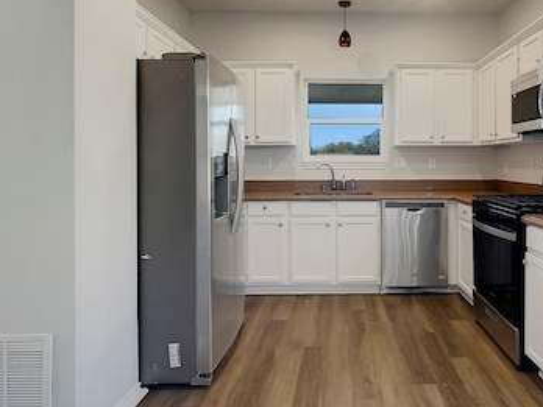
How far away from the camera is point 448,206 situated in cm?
382

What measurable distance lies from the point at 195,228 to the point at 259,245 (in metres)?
1.67

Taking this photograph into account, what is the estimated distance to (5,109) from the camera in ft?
6.33

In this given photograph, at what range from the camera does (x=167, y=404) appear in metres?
2.50

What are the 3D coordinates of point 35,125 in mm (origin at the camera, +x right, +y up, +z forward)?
(-938, 335, 1917)

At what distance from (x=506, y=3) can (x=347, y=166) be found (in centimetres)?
240

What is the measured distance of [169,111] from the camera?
2.45 metres

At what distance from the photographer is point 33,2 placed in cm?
187

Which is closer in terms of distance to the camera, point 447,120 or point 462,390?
point 462,390

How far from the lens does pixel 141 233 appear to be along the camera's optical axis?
2548mm

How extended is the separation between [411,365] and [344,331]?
0.68m

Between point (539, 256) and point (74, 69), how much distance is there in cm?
245

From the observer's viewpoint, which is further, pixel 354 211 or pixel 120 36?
pixel 354 211

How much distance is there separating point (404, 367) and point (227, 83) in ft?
6.91

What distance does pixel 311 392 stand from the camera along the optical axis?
2445 mm

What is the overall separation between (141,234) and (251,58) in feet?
9.03

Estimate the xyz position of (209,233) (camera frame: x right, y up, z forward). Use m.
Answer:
(-0.32, -0.15, 2.52)

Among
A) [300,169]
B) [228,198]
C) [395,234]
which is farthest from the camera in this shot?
[300,169]

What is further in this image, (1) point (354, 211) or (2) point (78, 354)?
(1) point (354, 211)

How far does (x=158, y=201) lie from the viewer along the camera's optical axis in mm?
2514

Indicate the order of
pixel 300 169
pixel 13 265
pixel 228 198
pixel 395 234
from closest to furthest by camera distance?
pixel 13 265, pixel 228 198, pixel 395 234, pixel 300 169

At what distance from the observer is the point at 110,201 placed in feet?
7.25

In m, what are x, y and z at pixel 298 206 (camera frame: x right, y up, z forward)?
(0.29, -0.01, 4.03)
